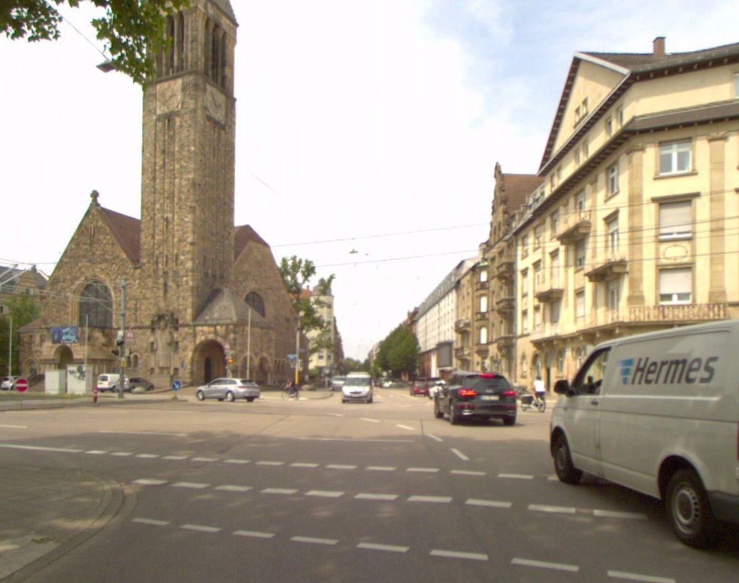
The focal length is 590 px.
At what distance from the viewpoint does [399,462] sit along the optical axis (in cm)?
1138

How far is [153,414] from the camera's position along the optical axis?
858 inches

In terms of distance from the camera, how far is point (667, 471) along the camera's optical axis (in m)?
5.05

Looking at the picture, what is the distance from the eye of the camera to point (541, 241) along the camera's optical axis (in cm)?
5060

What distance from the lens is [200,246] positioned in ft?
198

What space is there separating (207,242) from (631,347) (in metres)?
43.2

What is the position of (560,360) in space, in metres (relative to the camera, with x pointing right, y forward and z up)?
(14.41, 44.94, -5.42)

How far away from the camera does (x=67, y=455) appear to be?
1190cm

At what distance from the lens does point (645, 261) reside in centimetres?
3359

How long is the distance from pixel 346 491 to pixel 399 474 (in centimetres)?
162

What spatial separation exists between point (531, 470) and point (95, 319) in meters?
64.2

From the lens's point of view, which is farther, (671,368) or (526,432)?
(526,432)

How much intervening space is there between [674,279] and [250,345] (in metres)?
38.3

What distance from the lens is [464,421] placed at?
16344 millimetres

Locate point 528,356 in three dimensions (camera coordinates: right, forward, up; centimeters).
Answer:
(1396, 5241, -590)

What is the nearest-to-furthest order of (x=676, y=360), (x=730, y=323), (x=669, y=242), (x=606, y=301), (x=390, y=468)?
(x=676, y=360) → (x=390, y=468) → (x=730, y=323) → (x=669, y=242) → (x=606, y=301)

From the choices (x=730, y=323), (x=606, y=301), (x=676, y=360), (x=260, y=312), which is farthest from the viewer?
(x=260, y=312)

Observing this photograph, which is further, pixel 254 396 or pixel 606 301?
pixel 606 301

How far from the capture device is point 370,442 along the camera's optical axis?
1446 centimetres

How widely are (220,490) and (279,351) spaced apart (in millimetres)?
68850

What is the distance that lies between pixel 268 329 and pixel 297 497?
54.4 m

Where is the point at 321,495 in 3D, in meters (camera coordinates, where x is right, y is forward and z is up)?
(-0.68, 7.66, -2.78)

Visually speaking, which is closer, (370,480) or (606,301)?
(370,480)
